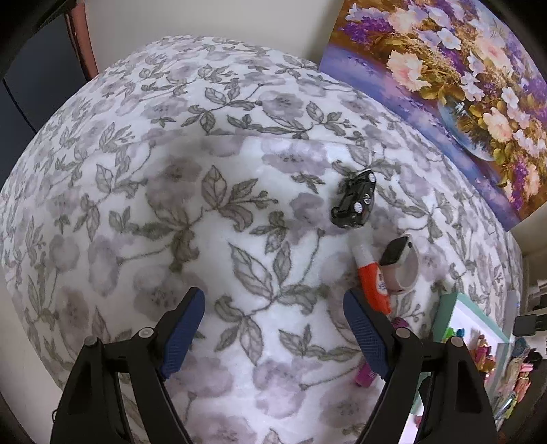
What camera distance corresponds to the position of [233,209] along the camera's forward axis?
0.198 metres

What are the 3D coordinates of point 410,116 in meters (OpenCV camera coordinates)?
(0.261, -0.223, 0.284)

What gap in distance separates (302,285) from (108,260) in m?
0.193

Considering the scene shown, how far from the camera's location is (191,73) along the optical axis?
0.884 feet

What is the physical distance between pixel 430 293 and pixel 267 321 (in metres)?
0.200

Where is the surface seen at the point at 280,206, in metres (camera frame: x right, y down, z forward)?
(0.008, -0.027, 0.205)

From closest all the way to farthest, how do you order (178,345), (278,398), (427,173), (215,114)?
(178,345) → (278,398) → (215,114) → (427,173)

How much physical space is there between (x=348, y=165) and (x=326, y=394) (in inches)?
9.99

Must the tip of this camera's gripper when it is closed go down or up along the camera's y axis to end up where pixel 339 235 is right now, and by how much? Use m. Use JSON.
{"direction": "up", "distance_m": 0.034}

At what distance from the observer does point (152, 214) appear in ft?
0.606

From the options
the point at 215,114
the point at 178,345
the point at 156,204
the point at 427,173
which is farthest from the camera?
the point at 427,173

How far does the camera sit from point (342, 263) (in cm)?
19.5

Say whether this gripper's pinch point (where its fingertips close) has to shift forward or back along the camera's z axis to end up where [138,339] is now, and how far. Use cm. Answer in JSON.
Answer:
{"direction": "back", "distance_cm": 6.7}

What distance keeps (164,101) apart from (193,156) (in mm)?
142

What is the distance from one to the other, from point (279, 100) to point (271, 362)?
32.3cm

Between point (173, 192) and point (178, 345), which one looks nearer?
point (178, 345)

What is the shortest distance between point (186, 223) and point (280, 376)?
0.165m

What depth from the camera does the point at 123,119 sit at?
0.222 m

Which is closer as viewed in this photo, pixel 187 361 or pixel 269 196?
pixel 187 361

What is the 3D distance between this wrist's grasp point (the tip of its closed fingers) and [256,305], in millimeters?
52

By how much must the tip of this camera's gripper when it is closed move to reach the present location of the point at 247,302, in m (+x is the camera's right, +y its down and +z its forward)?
(-0.021, 0.024, 0.042)

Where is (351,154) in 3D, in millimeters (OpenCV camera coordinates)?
(96, -97, 229)

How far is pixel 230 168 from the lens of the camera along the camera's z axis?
21.2 cm

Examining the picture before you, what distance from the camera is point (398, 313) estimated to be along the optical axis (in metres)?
0.185

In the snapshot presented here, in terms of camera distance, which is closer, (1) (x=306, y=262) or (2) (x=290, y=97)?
(1) (x=306, y=262)

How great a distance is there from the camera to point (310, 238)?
19.9 cm

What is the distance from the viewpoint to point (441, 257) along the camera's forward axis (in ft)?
0.697
